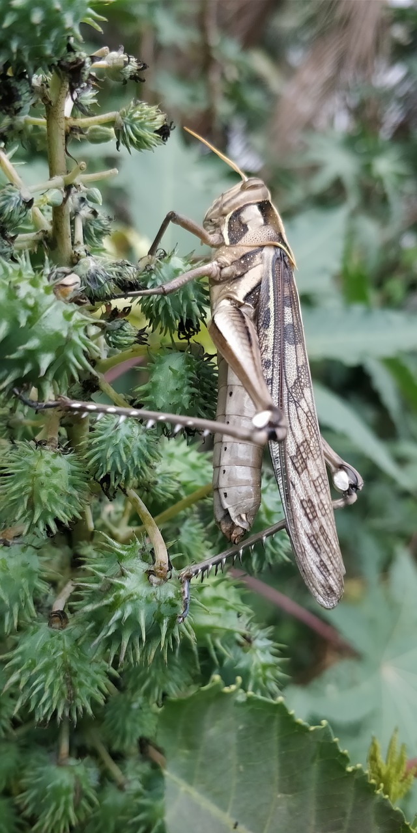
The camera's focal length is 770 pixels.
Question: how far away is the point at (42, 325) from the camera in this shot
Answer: About 9cm.

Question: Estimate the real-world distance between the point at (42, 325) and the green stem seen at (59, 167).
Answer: About 3cm.

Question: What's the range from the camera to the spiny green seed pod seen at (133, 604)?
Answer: About 10cm.

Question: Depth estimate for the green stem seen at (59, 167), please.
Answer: About 11cm.

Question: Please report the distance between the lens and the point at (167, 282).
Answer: About 11cm.

